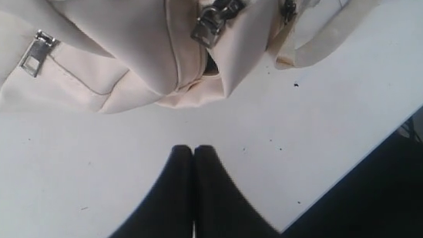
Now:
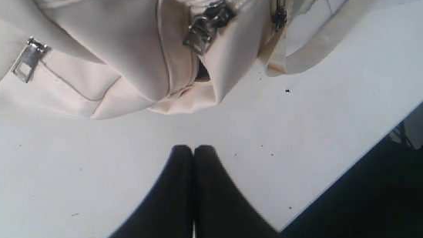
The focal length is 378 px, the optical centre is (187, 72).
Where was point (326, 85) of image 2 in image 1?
[335, 79]
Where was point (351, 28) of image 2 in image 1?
[361, 21]
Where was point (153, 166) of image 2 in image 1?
[161, 160]
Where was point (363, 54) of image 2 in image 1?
[373, 47]
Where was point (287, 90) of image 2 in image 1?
[296, 84]
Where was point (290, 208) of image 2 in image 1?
[298, 202]
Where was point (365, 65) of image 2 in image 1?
[375, 59]
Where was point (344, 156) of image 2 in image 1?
[354, 151]
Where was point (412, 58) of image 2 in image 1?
out of view
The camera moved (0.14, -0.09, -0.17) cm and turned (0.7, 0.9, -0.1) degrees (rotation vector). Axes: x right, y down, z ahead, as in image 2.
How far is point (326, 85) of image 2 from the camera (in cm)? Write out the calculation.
Match in image 1: (335, 79)
Lens distortion: small
Without the rotation = (335, 79) rotated by (-0.7, -0.9, 0.1) degrees = (328, 84)
Shift in x = 328 - 326 = 2 px, too small to triangulate
Depth by eye ≈ 30.7 cm
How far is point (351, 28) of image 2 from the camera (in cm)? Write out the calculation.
Match in image 1: (361, 21)
Lens distortion: small
Without the rotation = (361, 21) rotated by (-0.7, -0.9, 0.1) degrees = (354, 26)
Shift in x = 354 - 351 = 3 px, too small to triangulate
Depth by eye ≈ 31.9 cm
